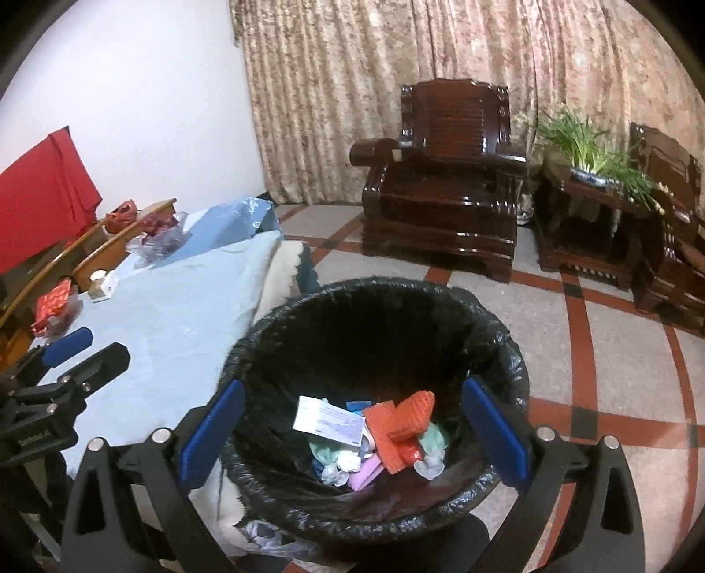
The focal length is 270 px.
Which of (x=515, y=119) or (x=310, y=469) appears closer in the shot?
(x=310, y=469)

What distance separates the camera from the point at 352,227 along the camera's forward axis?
1.849 metres

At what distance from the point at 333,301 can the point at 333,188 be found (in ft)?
7.045

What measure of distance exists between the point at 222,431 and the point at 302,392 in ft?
1.088

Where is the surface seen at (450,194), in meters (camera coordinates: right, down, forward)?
(0.472, -0.513, 1.176)

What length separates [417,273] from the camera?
4.309 feet

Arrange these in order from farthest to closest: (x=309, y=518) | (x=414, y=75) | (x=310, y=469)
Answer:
1. (x=414, y=75)
2. (x=310, y=469)
3. (x=309, y=518)

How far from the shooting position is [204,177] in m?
1.909

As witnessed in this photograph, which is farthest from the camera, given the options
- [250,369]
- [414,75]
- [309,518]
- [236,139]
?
[236,139]

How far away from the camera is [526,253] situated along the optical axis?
131.7 cm

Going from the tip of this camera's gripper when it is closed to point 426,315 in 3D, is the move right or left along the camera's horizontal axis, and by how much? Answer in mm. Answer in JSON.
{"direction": "right", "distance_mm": 101}

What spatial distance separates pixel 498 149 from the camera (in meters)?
0.880

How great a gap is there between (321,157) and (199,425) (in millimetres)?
2438

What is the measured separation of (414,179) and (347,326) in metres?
1.353

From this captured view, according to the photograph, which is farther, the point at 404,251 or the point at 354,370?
the point at 404,251

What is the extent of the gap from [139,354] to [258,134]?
2608 millimetres

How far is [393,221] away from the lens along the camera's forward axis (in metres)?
1.297

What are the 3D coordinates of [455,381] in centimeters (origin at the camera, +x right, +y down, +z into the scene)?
(13.9, 10.8, 33.5)

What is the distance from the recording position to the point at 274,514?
166 millimetres

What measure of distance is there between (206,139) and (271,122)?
2.127 feet

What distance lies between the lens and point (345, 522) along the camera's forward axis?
0.156 meters

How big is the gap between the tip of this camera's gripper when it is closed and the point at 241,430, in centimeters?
19.7

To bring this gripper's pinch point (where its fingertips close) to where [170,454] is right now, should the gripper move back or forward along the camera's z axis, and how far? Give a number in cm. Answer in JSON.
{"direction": "back", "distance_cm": 6.9}

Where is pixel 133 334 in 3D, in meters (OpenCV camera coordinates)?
(-0.462, 0.071, 0.433)

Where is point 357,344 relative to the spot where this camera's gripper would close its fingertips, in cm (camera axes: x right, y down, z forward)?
(0.6, 3.4, 29.9)

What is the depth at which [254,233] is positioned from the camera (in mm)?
1054

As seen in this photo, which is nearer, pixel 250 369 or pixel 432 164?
pixel 250 369
